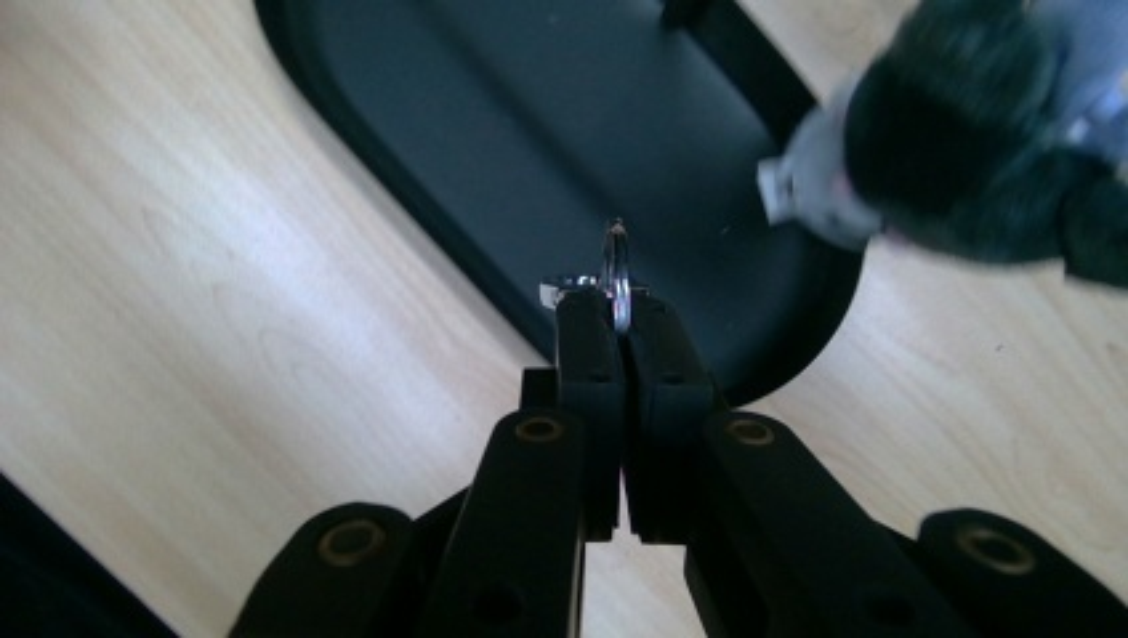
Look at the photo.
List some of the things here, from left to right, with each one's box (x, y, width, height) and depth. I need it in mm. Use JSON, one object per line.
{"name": "black tray", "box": [255, 0, 607, 404], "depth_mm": 258}
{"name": "dark green plush toy", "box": [843, 0, 285, 287], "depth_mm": 116}

